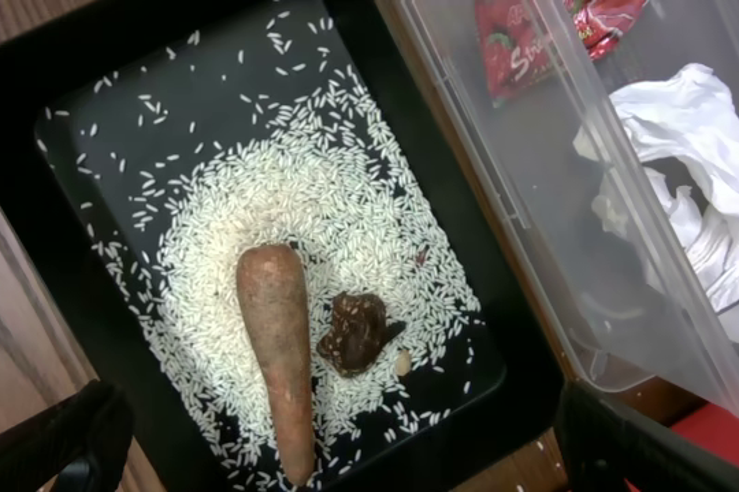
Query: The black tray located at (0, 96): lateral and vertical shift needed to align the TCP in centimeters? Leave out the unit. Positive means right and up.
Result: -15.6, +4.6
Query: Which side would I find the carrot-like stick on relative to my fingers, left or right?
Result: left
Query: Measure how far the brown scrap is from the gripper's fingertips. [centimeters] Leave out the unit.
Result: 13.0
Query: how much further forward from the fingertips to the carrot-like stick
[centimeters] Leave out the unit.
Result: 9.8
Query: Along the tool's pointing axis, how far past the tip is the black tray in centimeters? Leave out the unit.
Result: 13.8
